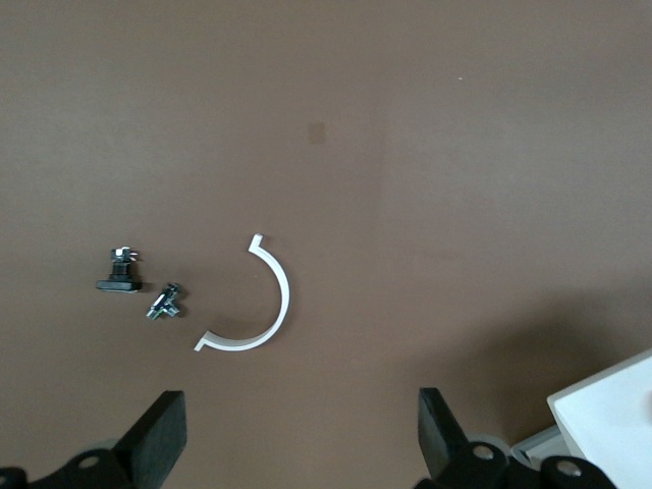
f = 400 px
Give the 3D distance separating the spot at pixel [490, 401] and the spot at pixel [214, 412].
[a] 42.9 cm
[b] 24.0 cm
[a] 42.9 cm
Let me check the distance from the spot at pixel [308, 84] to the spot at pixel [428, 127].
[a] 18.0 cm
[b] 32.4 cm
[a] 18.0 cm
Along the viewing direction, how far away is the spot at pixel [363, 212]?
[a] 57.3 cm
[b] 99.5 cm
[a] 57.3 cm
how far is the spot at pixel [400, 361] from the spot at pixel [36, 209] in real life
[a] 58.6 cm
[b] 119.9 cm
[a] 58.6 cm
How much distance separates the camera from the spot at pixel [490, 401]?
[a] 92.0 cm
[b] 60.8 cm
[b] 60.8 cm
